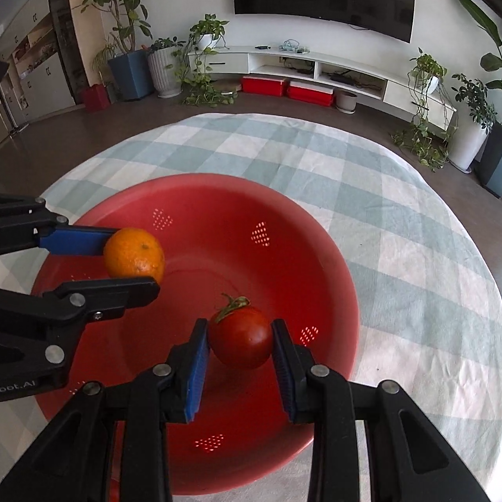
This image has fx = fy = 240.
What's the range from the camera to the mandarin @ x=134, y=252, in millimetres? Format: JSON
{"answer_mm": 122}

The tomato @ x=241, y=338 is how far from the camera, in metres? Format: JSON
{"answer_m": 0.100}

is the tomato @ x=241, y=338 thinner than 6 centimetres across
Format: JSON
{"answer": true}

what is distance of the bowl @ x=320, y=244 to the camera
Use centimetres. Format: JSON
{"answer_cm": 13.2}

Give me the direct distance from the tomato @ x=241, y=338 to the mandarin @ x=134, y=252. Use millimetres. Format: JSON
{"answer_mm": 73}

